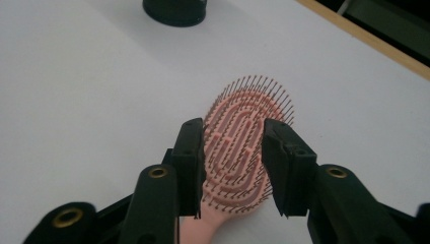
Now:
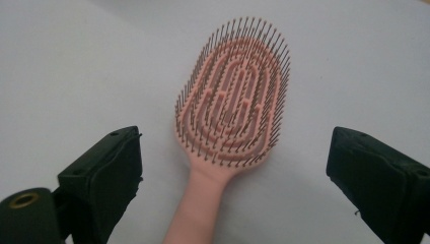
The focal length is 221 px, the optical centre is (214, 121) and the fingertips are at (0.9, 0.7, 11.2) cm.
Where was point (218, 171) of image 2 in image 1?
[213, 213]
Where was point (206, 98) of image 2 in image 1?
[213, 141]
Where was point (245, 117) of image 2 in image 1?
[246, 165]
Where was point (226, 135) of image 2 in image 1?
[226, 180]
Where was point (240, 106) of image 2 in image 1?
[243, 154]
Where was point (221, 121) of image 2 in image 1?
[223, 166]
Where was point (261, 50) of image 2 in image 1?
[269, 105]
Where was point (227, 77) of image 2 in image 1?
[235, 125]
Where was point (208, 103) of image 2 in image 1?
[214, 146]
